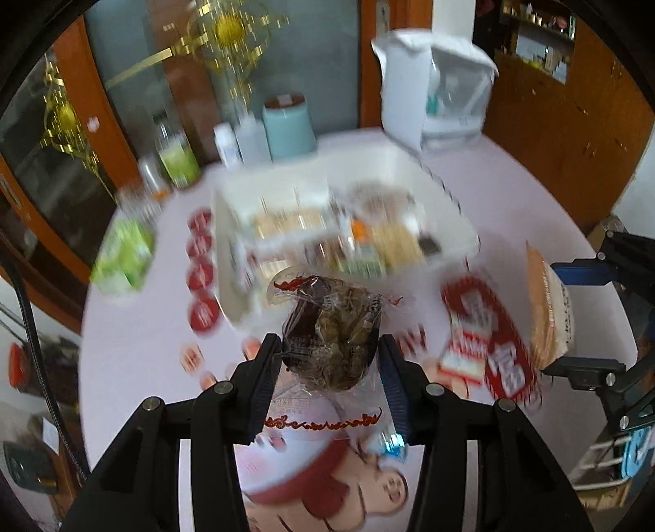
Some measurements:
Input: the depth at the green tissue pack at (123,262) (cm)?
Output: 34.2 centimeters, roughly.
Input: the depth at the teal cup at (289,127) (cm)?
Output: 44.0 centimeters, roughly.
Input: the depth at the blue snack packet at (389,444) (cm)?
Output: 22.7 centimeters, roughly.
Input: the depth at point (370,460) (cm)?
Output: 22.2 centimeters, roughly.
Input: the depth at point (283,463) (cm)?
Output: 22.4 centimeters, roughly.
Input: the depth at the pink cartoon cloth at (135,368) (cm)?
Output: 28.1 centimeters, roughly.
